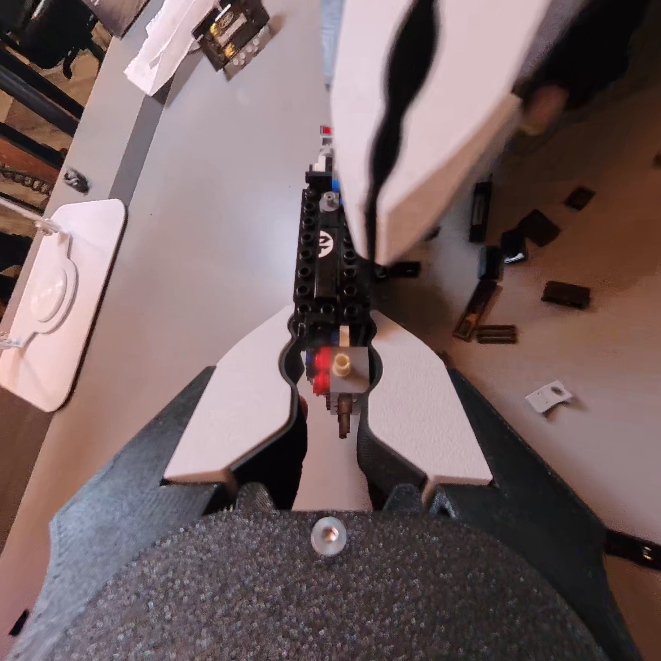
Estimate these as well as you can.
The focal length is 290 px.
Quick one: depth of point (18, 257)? 168.0 cm
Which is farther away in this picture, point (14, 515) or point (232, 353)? point (14, 515)
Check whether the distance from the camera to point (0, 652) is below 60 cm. yes
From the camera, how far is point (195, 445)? 6.7 cm
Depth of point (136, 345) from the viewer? 25.6 cm
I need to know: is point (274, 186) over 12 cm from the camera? yes
